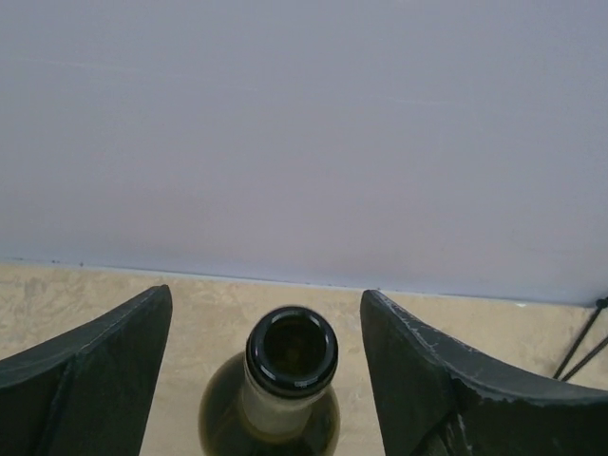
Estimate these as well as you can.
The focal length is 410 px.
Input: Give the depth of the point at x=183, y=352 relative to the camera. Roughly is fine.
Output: about 0.40 m
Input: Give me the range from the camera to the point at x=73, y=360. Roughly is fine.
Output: about 0.08 m
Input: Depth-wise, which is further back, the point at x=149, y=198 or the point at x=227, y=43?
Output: the point at x=149, y=198
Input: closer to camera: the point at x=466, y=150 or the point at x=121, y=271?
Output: the point at x=466, y=150
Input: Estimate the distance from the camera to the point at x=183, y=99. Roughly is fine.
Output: about 0.29 m
